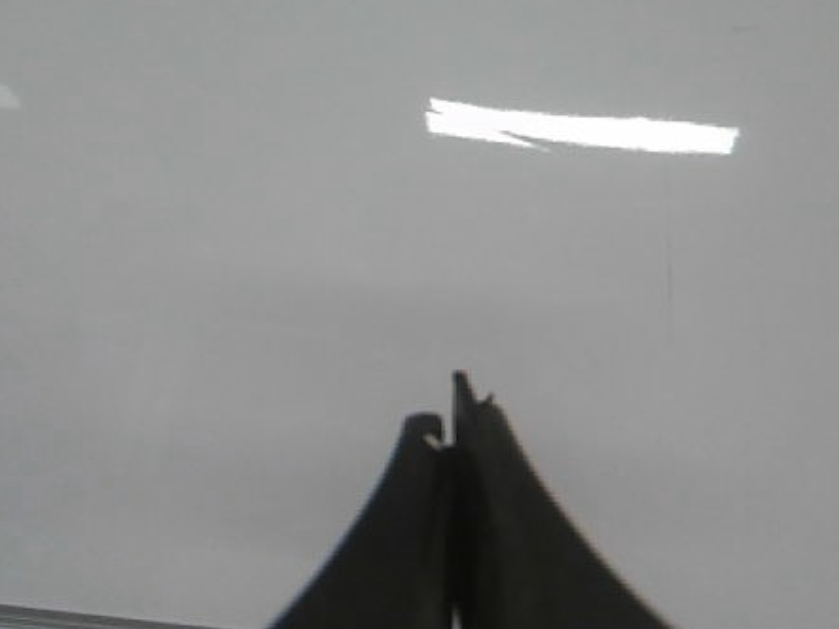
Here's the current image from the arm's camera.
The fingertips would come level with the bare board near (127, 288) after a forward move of 23 centimetres.
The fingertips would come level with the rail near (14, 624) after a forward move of 19 centimetres.
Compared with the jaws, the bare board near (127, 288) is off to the left.
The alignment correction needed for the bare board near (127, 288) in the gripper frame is 12 centimetres left and 8 centimetres down.
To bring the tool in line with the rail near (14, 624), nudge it left.
